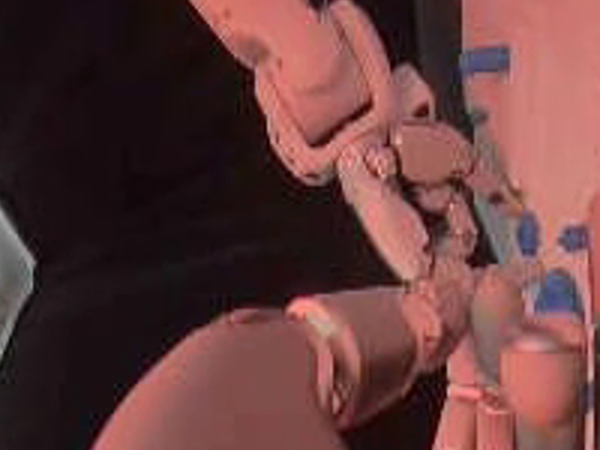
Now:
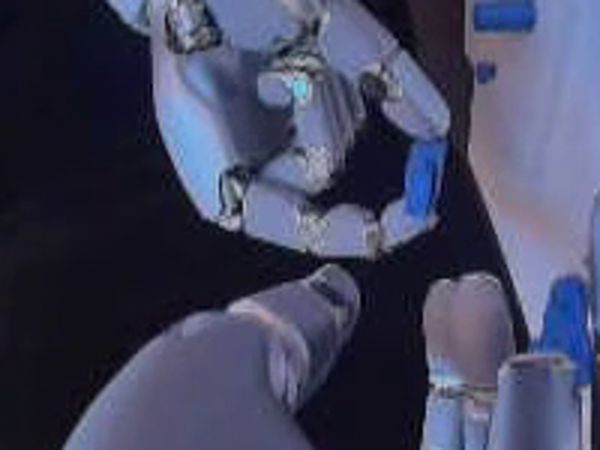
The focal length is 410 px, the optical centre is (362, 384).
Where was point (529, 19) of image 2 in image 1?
[506, 62]
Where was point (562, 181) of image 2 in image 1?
[542, 192]
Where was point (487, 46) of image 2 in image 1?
[479, 92]
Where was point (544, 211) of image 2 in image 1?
[532, 225]
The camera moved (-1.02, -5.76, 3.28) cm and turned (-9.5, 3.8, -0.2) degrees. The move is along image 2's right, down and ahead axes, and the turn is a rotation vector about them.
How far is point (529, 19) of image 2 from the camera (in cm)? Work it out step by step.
Same point in image 1: (506, 62)
Lens distortion: too large to triangulate
Estimated depth ≈ 19.8 cm
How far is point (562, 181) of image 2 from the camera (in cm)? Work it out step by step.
Same point in image 1: (542, 192)
Lens distortion: too large to triangulate
Estimated depth ≈ 23.3 cm
